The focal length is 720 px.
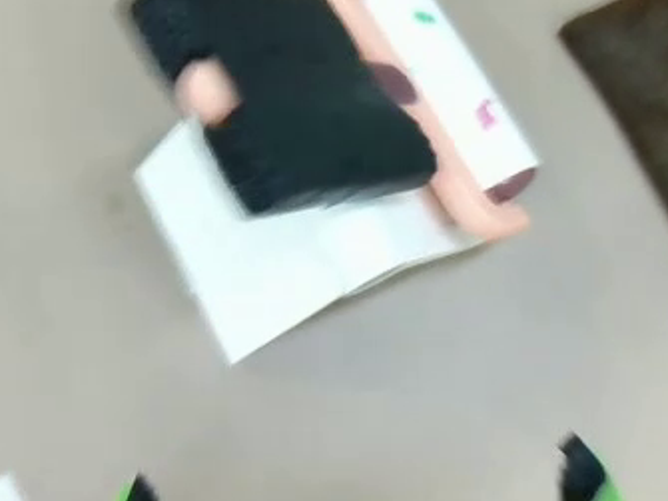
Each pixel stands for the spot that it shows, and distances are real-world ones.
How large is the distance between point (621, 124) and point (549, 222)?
0.234ft

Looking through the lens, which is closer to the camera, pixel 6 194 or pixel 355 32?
pixel 355 32

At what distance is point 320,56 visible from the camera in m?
0.238

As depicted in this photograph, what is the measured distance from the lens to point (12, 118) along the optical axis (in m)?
0.338

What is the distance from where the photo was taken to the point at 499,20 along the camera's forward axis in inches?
14.65

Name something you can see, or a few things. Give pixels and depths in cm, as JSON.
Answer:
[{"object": "black block", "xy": [286, 116], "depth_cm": 20.5}]

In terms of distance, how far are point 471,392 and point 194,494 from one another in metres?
0.135

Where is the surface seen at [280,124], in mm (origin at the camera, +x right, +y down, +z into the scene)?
(-15, -36, 202)

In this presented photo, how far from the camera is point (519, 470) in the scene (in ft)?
1.062

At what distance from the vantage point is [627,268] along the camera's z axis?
34.9 centimetres

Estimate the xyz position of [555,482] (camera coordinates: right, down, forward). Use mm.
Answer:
(106, 110, 324)

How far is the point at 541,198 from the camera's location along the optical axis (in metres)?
0.352

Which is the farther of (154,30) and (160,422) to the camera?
(160,422)

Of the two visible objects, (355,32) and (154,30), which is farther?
(355,32)

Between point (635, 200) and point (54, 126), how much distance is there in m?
0.299

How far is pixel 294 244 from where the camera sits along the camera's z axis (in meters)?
0.283

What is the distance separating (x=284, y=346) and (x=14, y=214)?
5.73 inches

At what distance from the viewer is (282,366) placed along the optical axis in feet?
1.066
